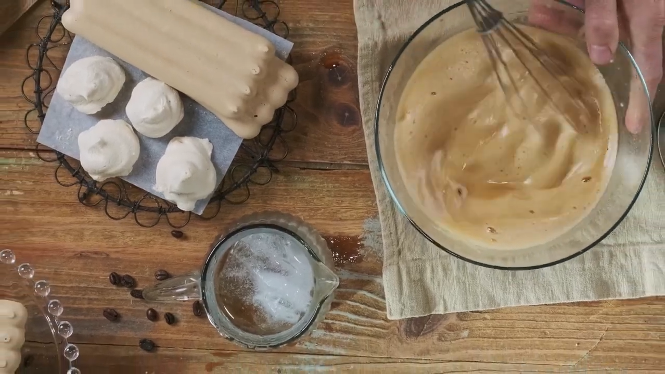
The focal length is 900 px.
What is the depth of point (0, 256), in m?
0.779
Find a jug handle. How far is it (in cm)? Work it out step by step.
Location: (176, 289)
Edges: (143, 295), (200, 283)
Apparent size = sqrt((200 - 143)^2 + (295 - 283)^2) = 58 px
True size: about 5.0 cm
Distance from the camera = focal length * true size / apparent size = 900 * 5.0 / 58 = 77.6 cm
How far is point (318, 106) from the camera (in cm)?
79.1
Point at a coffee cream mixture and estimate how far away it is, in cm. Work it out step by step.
Location: (504, 145)
Edges: (397, 125), (612, 163)
Apparent size = sqrt((612 - 397)^2 + (163 - 125)^2) = 218 px
True size: about 17.9 cm
Distance from the camera = focal length * true size / apparent size = 900 * 17.9 / 218 = 73.9 cm
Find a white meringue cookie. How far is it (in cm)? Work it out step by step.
Location: (186, 172)
Edges: (180, 209), (192, 137)
Apparent size = sqrt((192 - 180)^2 + (209 - 137)^2) = 73 px
True size: about 6.2 cm
Distance from the camera = focal length * true size / apparent size = 900 * 6.2 / 73 = 76.4 cm
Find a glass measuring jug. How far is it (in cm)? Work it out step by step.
Location: (260, 282)
Edges: (145, 299), (333, 266)
Apparent size = sqrt((333 - 145)^2 + (299 - 266)^2) = 191 px
True size: about 16.2 cm
Distance from the camera = focal length * true size / apparent size = 900 * 16.2 / 191 = 76.3 cm
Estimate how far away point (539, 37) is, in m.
0.730
